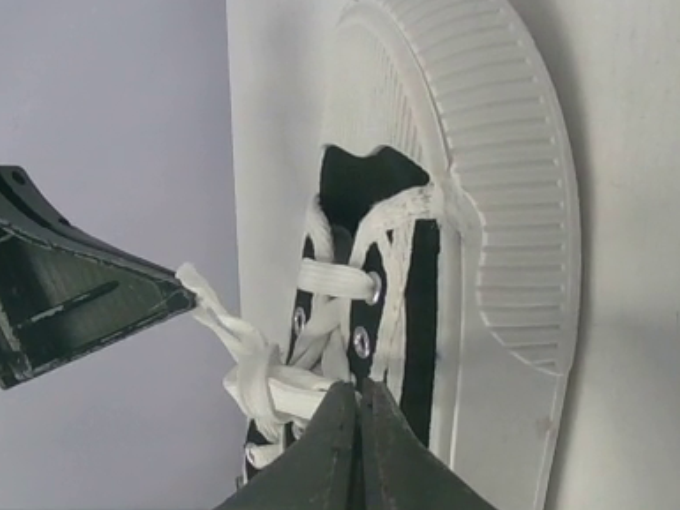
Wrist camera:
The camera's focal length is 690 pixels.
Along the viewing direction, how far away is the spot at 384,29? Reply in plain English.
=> Maybe 0.174 m.
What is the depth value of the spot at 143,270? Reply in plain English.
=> I'd say 0.313 m.
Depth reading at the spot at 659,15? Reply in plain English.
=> The spot at 659,15 sits about 0.134 m away.
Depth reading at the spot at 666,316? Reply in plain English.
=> Looks like 0.135 m.
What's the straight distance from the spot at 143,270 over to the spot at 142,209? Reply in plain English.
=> They're about 0.419 m apart.
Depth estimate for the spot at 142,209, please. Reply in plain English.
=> I'd estimate 0.713 m.
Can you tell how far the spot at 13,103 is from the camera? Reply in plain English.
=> The spot at 13,103 sits about 0.659 m away.
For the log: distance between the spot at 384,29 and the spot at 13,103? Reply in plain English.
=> Straight line: 0.583 m.
